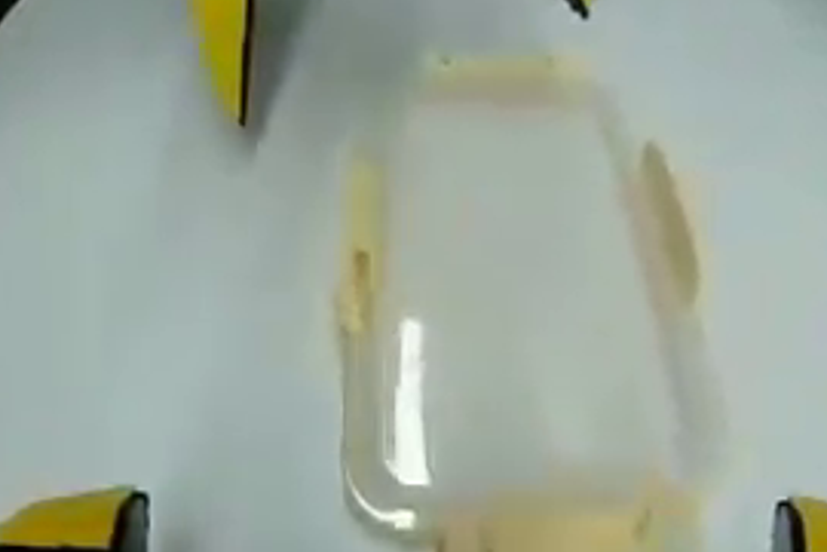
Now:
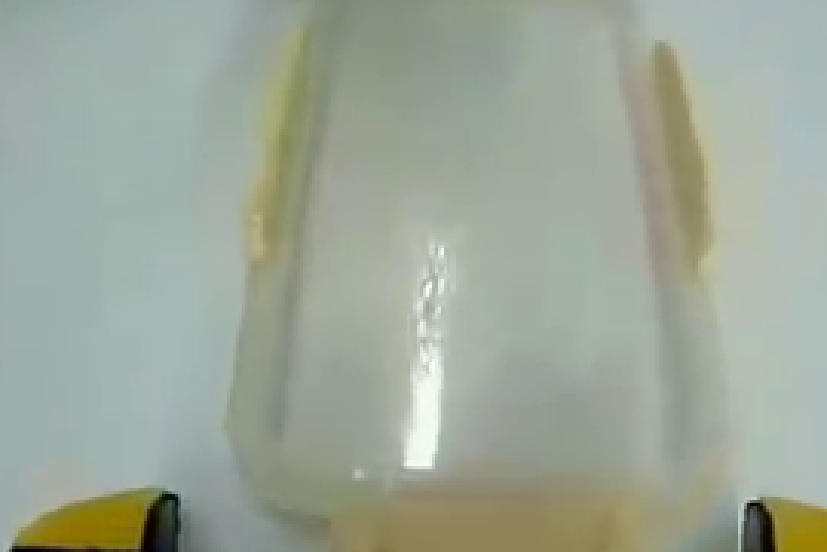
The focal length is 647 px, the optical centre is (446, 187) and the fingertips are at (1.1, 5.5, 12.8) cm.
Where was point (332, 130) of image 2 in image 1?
[394, 228]
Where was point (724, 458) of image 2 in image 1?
[731, 464]
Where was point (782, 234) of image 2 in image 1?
[755, 280]
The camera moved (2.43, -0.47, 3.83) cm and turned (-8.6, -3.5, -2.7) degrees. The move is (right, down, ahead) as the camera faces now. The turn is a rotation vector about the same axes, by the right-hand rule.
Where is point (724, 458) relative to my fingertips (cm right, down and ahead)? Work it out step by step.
Same point in image 1: (731, 464)
Lens distortion: too large to triangulate
Estimated depth ≈ 13.4 cm
Right of the camera ≈ 6.6 cm
Down from the camera ≈ 6.4 cm
Offset = (right, down, depth) - fingertips = (6.6, 6.4, 13.4) - (1.1, 5.5, 12.8) = (5.5, 0.9, 0.6) cm
Between the fingers? no
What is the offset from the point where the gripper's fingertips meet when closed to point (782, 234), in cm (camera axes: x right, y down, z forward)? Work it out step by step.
Same point in image 1: (755, 280)
Lens distortion: too large to triangulate
Estimated depth ≈ 17.0 cm
Right of the camera ≈ 9.8 cm
Down from the camera ≈ 1.4 cm
Offset = (right, down, depth) - fingertips = (9.8, 1.4, 17.0) - (1.1, 5.5, 12.8) = (8.7, -4.1, 4.2) cm
Between the fingers? no
